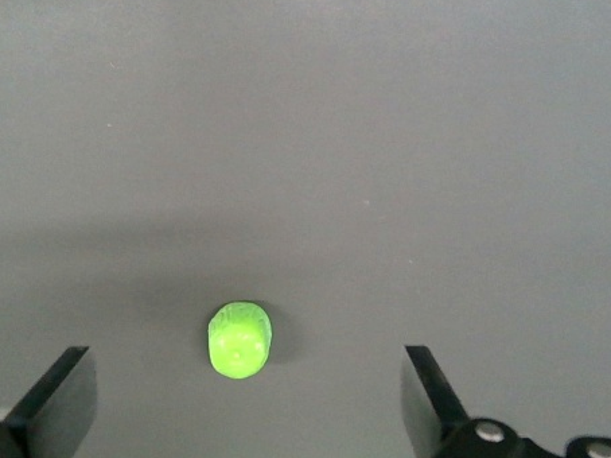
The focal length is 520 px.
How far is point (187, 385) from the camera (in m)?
0.632
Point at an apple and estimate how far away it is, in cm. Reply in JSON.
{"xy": [240, 342], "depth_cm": 54.9}
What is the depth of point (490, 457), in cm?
9.6
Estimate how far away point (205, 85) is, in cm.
55.4
